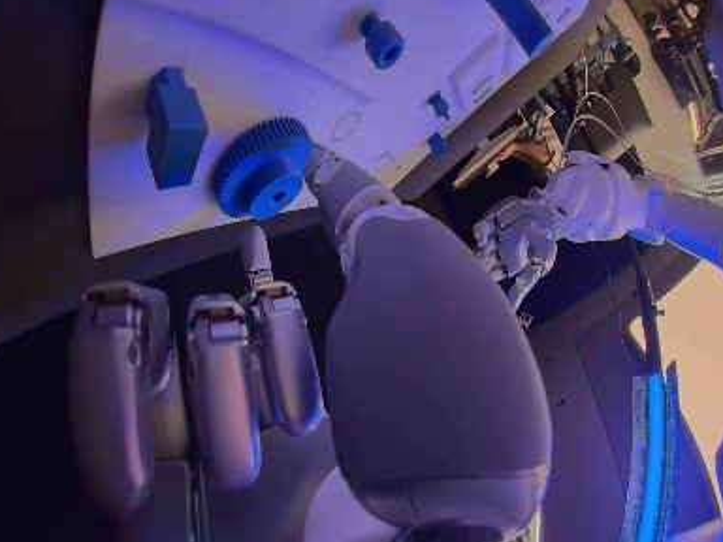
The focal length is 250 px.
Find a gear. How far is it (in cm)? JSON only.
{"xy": [266, 168], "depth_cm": 12.3}
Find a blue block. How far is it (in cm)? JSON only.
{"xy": [174, 123], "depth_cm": 5.6}
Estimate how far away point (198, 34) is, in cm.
6.0
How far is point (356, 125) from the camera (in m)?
0.17
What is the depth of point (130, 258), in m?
0.14
